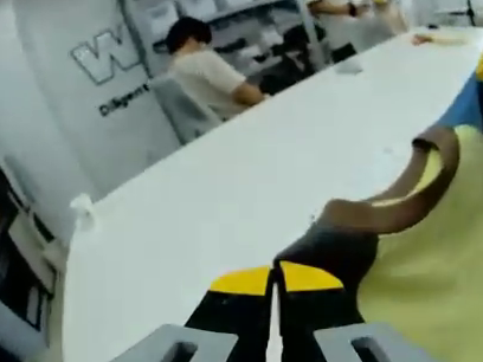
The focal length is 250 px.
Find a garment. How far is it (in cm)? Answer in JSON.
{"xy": [201, 71], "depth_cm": 103.8}
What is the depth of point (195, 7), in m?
1.757
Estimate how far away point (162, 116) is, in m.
2.358
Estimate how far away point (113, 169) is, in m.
2.145
